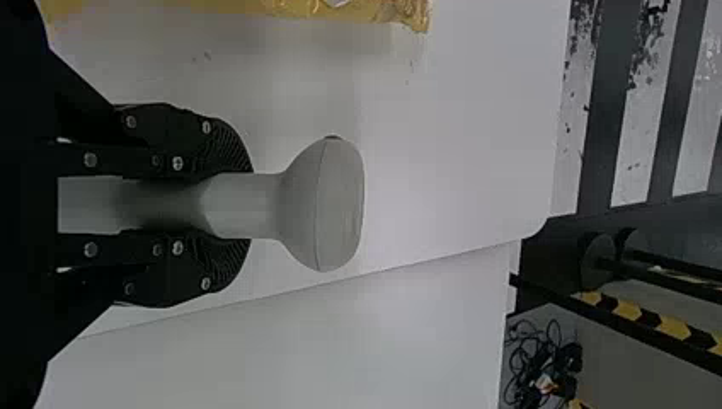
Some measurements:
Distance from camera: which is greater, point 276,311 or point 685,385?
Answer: point 685,385
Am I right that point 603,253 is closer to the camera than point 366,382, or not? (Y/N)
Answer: N
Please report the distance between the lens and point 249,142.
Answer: about 0.9 feet
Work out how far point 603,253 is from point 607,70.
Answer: about 3.1 feet
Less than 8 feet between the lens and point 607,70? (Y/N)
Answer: Y
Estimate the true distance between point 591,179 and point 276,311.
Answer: about 6.4 feet
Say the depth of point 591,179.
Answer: about 6.1 feet
